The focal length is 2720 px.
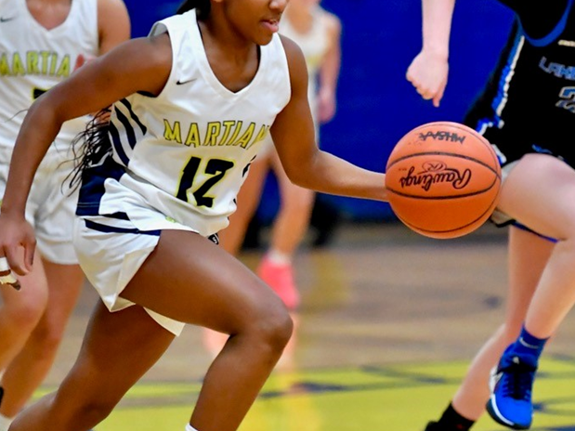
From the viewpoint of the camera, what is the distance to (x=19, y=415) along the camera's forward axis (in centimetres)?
693

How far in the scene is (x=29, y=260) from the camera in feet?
21.4

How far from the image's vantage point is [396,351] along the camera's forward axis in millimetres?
13450

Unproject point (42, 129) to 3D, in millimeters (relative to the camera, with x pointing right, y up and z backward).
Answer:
(-596, 209, -6610)

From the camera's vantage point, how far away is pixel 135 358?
6.80 m

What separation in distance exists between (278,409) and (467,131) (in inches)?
140

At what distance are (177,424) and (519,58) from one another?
8.66 feet

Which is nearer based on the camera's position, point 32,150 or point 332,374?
point 32,150

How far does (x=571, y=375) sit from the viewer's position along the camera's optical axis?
39.7 ft

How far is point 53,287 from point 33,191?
1.05 ft

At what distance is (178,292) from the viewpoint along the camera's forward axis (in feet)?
21.4

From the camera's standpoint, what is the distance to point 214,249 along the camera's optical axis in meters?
6.66

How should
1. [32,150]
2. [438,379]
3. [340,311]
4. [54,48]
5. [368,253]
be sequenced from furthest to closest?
[368,253] → [340,311] → [438,379] → [54,48] → [32,150]

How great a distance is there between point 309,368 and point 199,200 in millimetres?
5689

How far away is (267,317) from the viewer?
6.41 metres

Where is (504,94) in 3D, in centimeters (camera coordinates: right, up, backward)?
(69, 38, -862)

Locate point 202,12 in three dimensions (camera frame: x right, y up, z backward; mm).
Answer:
(-219, 520, -6963)

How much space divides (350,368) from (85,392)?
5.91 meters

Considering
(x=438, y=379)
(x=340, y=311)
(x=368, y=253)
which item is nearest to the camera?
(x=438, y=379)

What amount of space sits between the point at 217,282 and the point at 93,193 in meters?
0.57

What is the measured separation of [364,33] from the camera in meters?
23.7

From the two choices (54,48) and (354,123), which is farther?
(354,123)

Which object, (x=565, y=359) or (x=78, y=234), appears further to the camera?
(x=565, y=359)
